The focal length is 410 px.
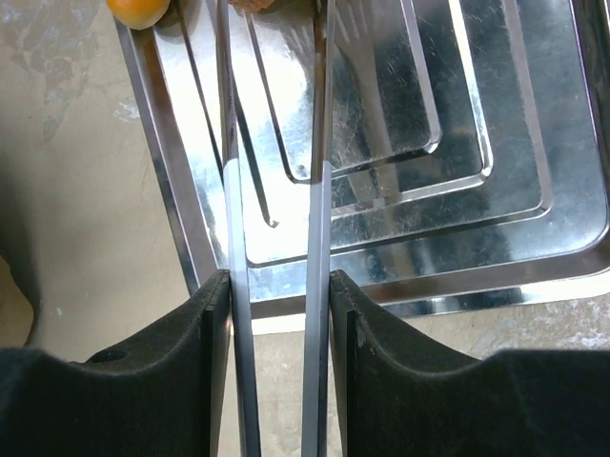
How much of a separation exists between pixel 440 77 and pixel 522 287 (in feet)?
0.373

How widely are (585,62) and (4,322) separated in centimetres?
45.1

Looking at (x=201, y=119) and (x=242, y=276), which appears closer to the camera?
(x=242, y=276)

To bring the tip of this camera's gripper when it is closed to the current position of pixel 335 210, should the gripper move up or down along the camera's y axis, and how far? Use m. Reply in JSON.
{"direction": "up", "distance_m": 0.028}

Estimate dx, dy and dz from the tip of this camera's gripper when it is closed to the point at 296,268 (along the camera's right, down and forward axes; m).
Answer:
(0.003, 0.007, 0.105)

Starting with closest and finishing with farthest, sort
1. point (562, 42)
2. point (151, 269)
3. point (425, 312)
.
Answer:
1. point (562, 42)
2. point (425, 312)
3. point (151, 269)

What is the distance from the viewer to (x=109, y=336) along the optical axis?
0.320 meters

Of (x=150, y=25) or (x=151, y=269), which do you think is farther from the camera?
(x=151, y=269)

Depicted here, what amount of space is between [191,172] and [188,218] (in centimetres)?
3.0

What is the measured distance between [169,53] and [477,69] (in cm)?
18.3

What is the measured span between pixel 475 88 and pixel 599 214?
8.4 centimetres

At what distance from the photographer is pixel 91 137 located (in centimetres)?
29.1

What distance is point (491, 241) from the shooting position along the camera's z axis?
216 mm

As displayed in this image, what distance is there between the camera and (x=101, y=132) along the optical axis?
0.288 metres

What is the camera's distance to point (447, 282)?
0.740 ft

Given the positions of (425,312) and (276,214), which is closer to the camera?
(425,312)

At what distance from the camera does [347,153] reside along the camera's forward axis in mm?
233

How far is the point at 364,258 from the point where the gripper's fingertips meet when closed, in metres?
0.100

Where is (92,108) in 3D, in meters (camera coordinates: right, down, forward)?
(-0.152, -0.086, 0.287)

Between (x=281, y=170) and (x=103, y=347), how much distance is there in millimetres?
213

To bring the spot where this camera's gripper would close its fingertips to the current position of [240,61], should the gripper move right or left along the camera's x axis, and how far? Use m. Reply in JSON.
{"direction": "left", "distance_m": 0.030}

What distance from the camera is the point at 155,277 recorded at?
0.294 metres

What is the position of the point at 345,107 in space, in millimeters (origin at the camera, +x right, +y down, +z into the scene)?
(22, -67, 229)

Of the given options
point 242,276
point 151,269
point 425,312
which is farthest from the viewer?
point 151,269

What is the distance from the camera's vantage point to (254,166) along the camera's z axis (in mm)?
253

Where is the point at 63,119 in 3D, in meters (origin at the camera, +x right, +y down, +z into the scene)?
(-0.180, -0.081, 0.297)

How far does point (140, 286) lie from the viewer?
29.9 cm
